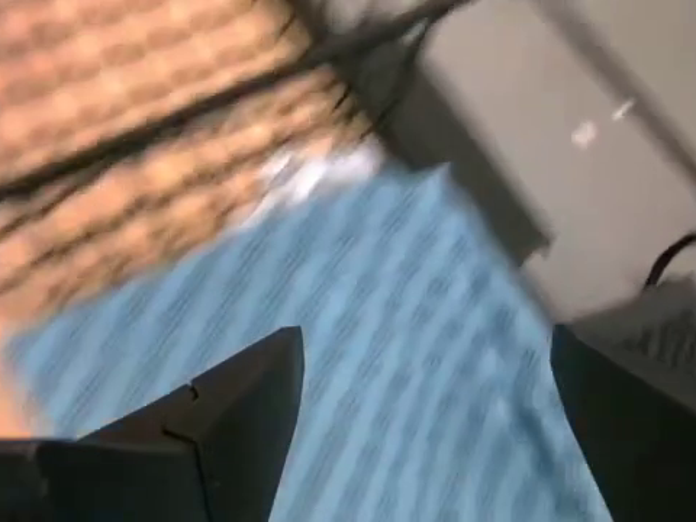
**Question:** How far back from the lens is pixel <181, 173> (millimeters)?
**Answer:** 243 millimeters.

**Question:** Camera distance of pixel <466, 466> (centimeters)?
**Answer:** 20.3 centimeters.

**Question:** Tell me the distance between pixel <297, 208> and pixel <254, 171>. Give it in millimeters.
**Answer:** 30 millimeters.

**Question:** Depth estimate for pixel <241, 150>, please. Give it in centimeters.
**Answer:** 25.0 centimeters.

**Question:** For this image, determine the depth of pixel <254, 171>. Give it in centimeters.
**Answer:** 24.6 centimeters.

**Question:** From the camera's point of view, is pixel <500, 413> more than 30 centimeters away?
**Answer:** No.

